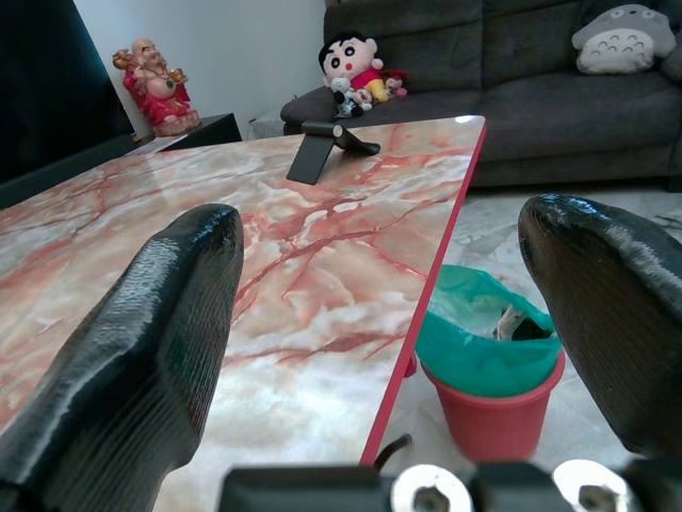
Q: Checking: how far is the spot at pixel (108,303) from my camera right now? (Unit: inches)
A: approx. 2.4in
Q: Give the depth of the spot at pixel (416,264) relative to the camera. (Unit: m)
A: approx. 0.354m
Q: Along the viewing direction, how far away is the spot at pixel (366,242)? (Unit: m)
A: approx. 0.404m
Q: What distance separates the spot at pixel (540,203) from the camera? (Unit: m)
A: approx. 0.090m
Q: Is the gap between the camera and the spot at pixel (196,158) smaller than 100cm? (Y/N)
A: Y
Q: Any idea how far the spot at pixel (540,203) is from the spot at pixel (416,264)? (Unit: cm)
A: approx. 26.5cm
